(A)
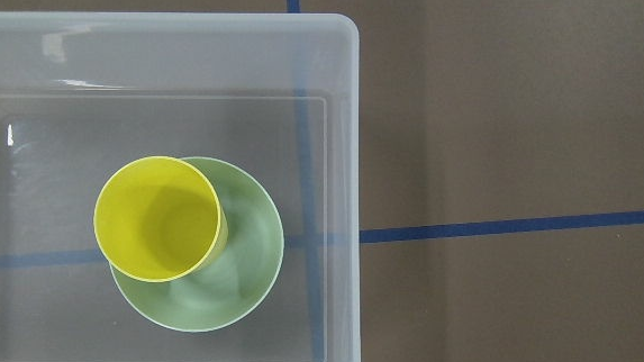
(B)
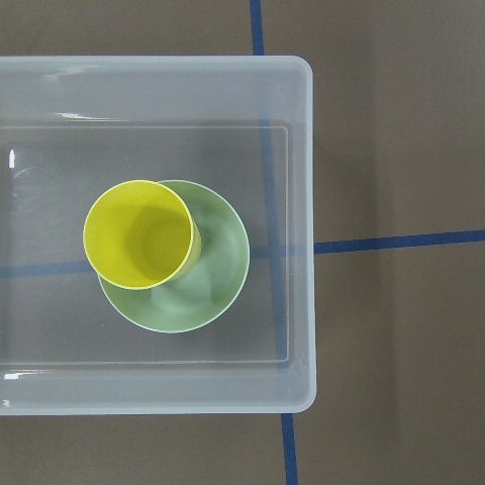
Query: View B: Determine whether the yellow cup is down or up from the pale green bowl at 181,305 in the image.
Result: Up.
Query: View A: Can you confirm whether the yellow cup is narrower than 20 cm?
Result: Yes.
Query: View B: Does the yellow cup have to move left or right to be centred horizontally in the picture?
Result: Right.
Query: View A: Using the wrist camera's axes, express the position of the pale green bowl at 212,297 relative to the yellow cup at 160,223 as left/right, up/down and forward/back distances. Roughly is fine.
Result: Right: 4 cm, then down: 6 cm, then forward: 0 cm.
